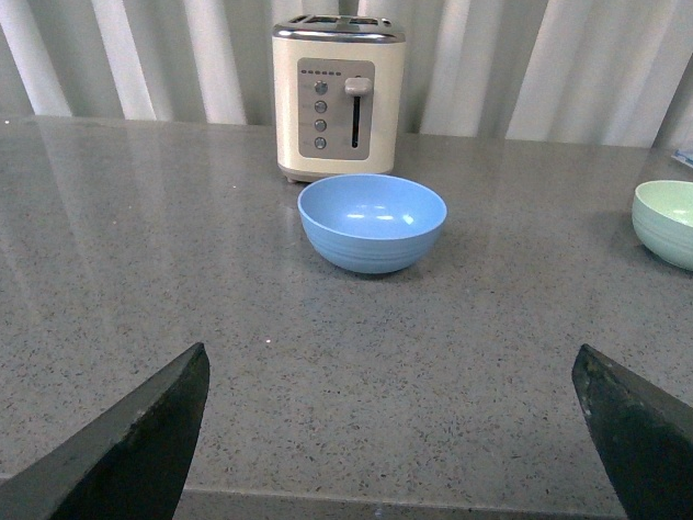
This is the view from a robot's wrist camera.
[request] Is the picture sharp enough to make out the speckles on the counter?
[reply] Yes, the image is clear enough that the counter's fine speckles are visible.
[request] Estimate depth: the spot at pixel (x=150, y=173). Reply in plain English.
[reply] Estimated at 0.588 metres.
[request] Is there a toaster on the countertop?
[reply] Yes, there is.
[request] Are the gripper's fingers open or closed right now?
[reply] The gripper is open, with its two dark fingers spread wide apart.
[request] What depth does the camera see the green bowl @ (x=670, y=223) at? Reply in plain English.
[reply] Around 0.388 metres.
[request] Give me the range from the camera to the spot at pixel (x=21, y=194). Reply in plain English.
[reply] Approximately 0.518 metres.
